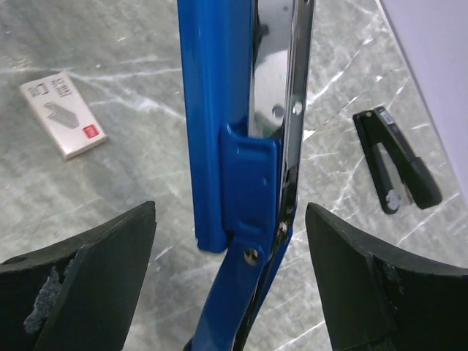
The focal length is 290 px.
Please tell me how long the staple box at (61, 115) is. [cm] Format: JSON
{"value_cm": 5.6}
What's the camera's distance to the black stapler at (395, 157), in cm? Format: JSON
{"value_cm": 37.3}
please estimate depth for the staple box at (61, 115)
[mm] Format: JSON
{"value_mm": 198}
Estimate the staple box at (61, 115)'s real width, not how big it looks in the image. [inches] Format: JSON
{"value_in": 1.2}
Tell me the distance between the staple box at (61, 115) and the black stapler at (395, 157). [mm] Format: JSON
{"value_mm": 371}
